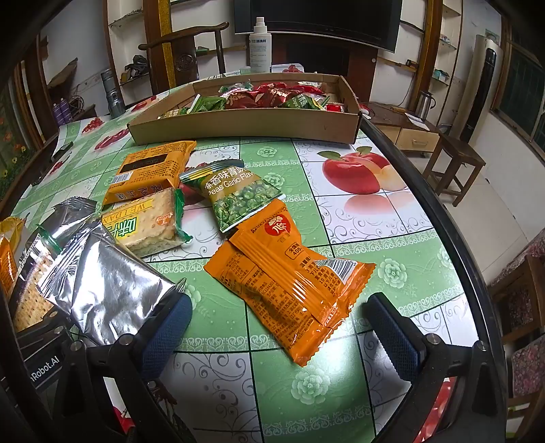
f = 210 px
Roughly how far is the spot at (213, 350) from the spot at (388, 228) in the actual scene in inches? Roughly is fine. 6 inches
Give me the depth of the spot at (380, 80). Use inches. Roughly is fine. 53 inches
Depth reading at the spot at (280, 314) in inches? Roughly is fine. 4 inches
